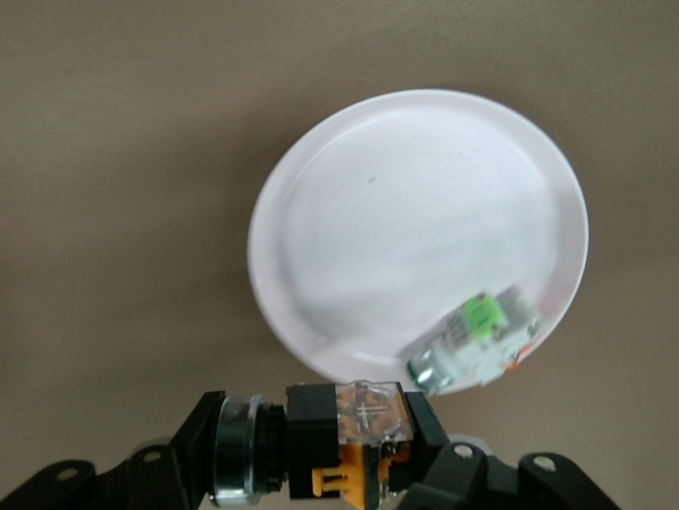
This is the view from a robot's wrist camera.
1. Which one is closer to the lens, the point at (246, 55) or the point at (242, 438), in this image?
The point at (242, 438).
2. Which one is closer to the lens, the point at (191, 468) or the point at (79, 99), in this image?
The point at (191, 468).
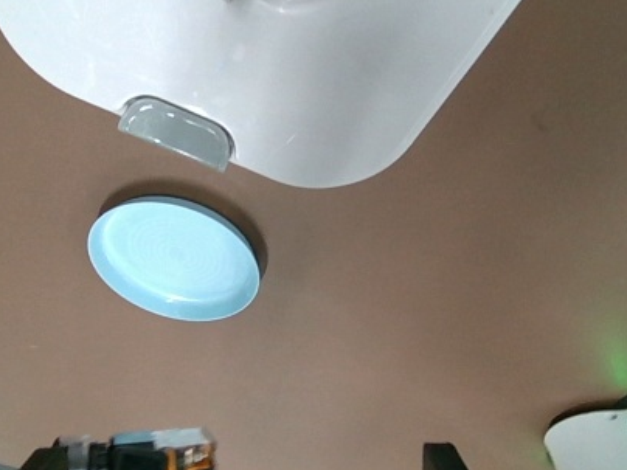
3. Which one is closer to the lens, the point at (137, 404) or the point at (81, 169), in this image?
The point at (81, 169).
4. Which one is closer to the lens, the point at (34, 135) or the point at (559, 431), in this image?
The point at (34, 135).
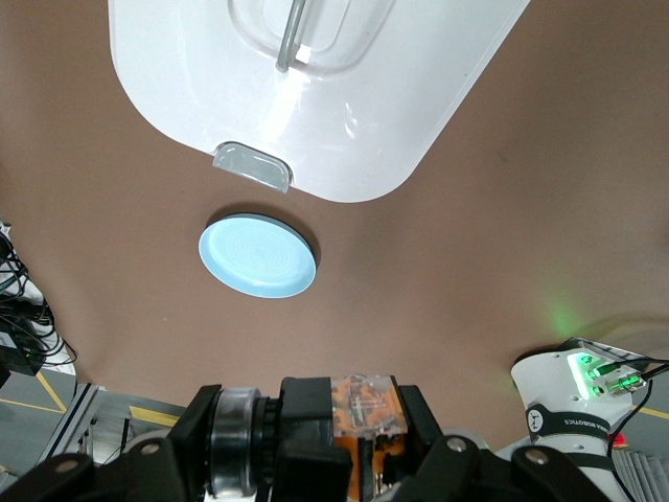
5. Which one is closer to the lens, the point at (526, 360) or the point at (460, 199), in this image?
The point at (460, 199).
6. Which one is closer to the lens, the point at (575, 475) or the point at (104, 282), in this image?
The point at (575, 475).
